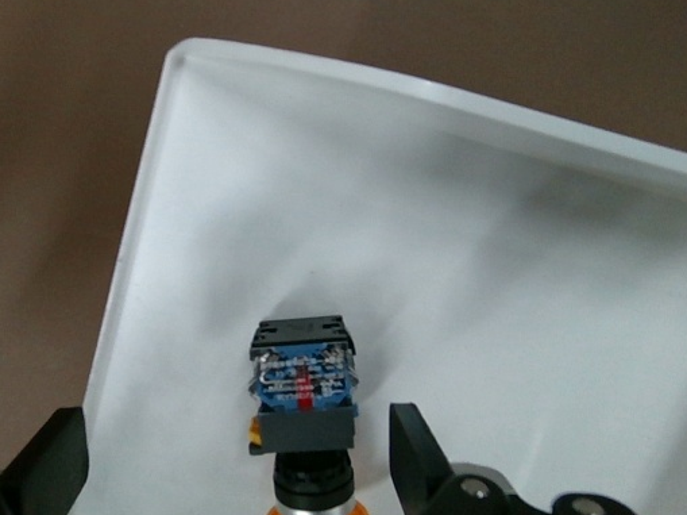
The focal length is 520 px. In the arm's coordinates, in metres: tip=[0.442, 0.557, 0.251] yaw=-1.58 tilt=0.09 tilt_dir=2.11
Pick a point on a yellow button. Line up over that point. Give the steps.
Yellow button: at (304, 418)
Spot straight below the gripper: (254, 352)
Offset right in the picture ≈ 0.020 m
Offset up in the picture ≈ -0.020 m
Picture right, in the arm's axes = (cos(yaw), sin(yaw)) = (cos(-1.58), sin(-1.58)) = (-0.009, -1.000)
Picture up, in the arm's axes = (-sin(yaw), cos(yaw)) = (1.000, -0.009)
Move = offset right × picture right + offset up × picture up = 0.020 × (-0.009, -1.000) + (-0.020) × (1.000, -0.009) = (-0.020, -0.020) m
Target = tip + move = (0.442, 0.557) + (-0.020, -0.020) = (0.422, 0.537) m
Length of the move = √((-0.020)² + (-0.020)²) = 0.028 m
Lined up before moving (within 0.02 m)? 0.028 ≥ 0.02, so no
